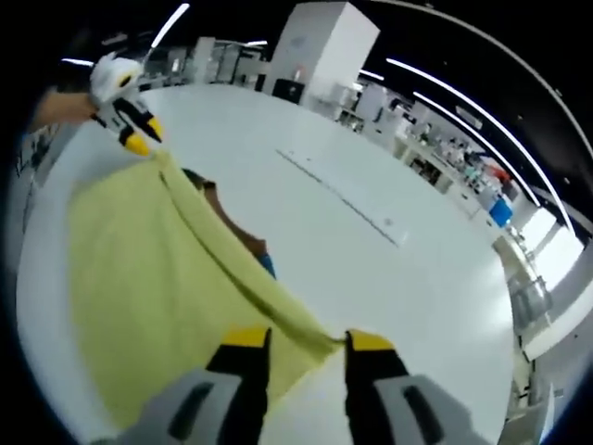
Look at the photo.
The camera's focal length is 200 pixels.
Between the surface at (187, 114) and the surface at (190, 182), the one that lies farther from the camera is the surface at (187, 114).
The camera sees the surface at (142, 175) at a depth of 194 millimeters.
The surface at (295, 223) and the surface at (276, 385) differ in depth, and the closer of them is the surface at (276, 385).
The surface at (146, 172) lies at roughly 200 millimeters from the camera.
